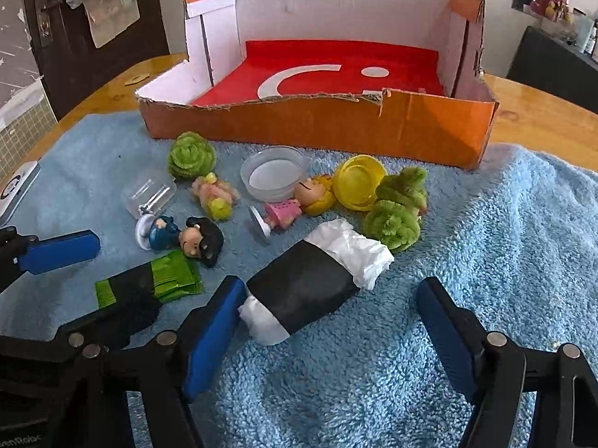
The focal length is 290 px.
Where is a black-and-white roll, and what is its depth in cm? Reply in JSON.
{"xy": [307, 283], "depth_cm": 10.5}
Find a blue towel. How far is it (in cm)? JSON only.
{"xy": [348, 414], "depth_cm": 8.4}
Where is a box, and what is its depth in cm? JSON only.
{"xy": [399, 123], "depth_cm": 16.2}
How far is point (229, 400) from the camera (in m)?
0.088
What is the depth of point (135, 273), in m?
0.116
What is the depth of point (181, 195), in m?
0.169
